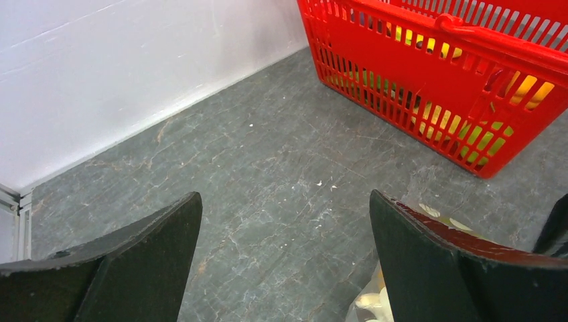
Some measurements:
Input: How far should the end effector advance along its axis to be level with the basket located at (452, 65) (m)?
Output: 0.225
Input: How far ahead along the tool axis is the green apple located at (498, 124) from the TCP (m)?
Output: 0.182
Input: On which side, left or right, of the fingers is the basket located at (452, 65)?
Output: right
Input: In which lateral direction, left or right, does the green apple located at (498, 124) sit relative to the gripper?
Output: right
